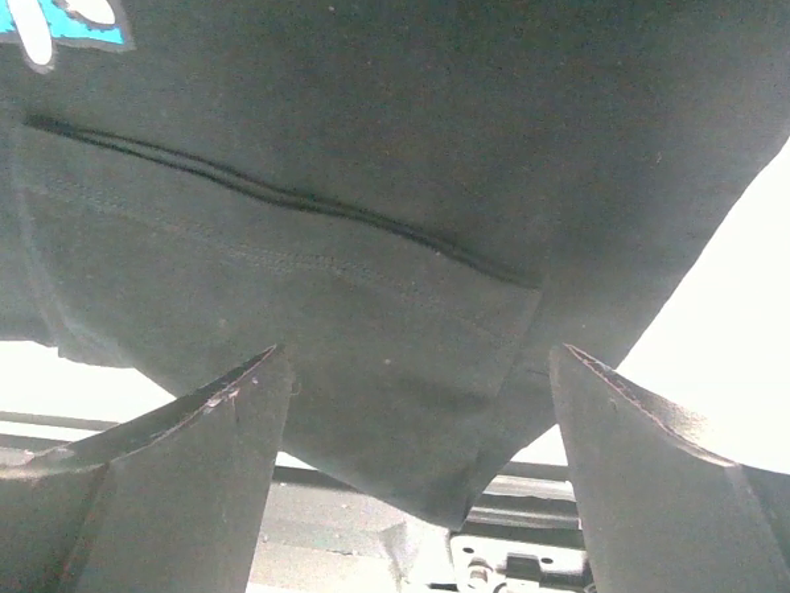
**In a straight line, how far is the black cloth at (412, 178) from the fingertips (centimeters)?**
5.1 cm.

